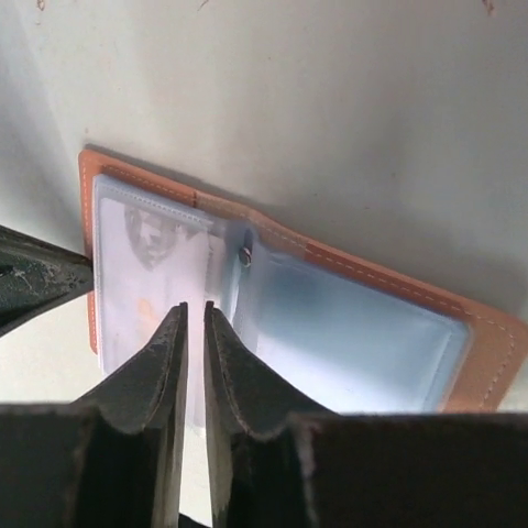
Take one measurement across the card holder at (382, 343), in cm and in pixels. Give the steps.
Actual size ≈ 14.6 cm
Edges: (94, 259), (496, 406)
Size in the image = √((496 - 94)² + (406 - 259)²) = 428 px
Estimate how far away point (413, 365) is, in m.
0.132
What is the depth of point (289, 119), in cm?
13.2
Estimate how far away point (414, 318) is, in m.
0.128
